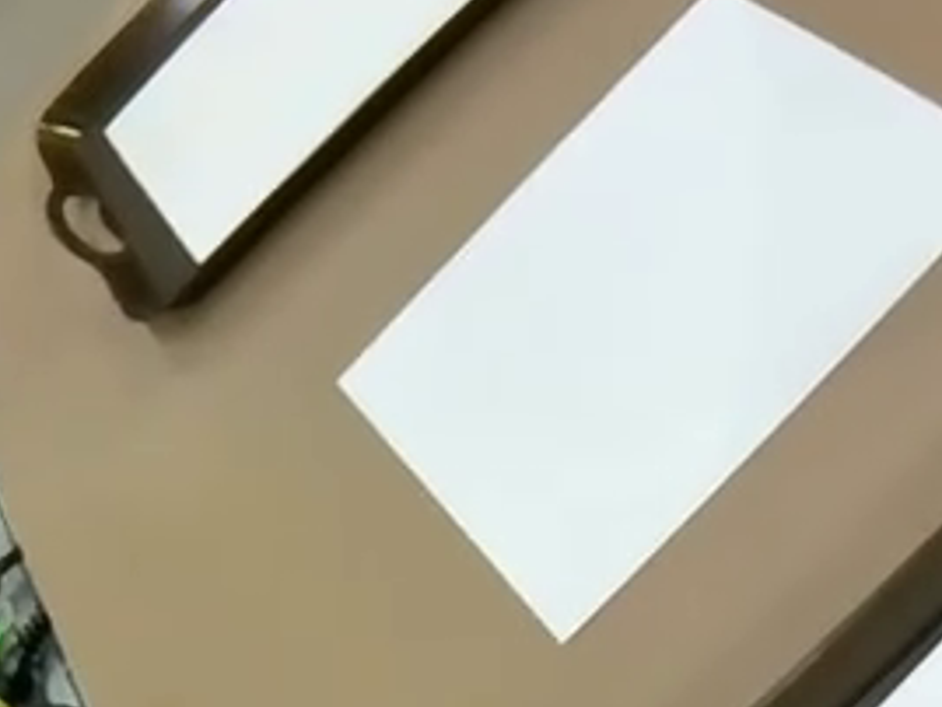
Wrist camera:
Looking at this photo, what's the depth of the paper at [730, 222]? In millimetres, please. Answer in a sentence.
The range from the camera to the paper at [730, 222] is 577mm.
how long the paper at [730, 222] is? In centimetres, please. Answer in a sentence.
The longest measurement of the paper at [730, 222] is around 29.4cm.
